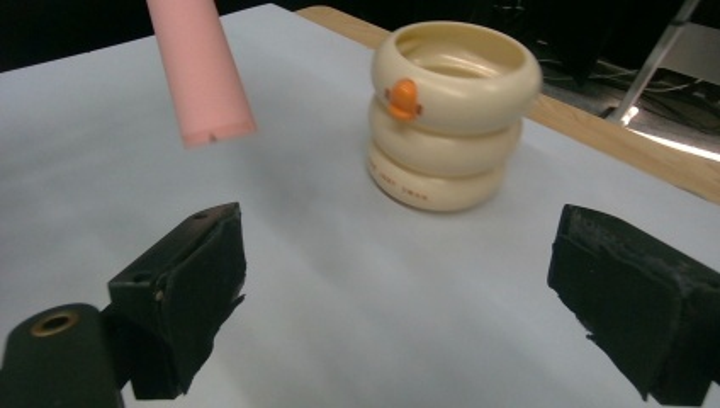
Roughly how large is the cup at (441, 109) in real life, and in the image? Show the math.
Real size ≈ 12.6 cm
Edges: (403, 202), (476, 26)
Size in the image = √((476 − 403)² + (202 − 26)²) = 191 px
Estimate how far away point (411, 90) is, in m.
0.198
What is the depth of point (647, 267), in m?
0.065
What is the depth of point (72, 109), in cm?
33.4
